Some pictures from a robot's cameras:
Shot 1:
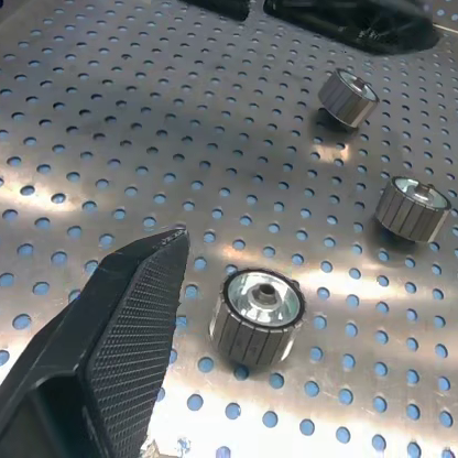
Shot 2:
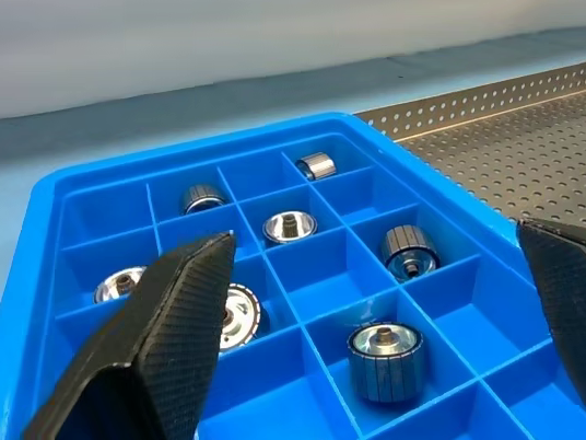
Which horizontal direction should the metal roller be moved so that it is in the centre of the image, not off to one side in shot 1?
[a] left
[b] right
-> a
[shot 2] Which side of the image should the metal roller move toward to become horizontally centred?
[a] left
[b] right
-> a
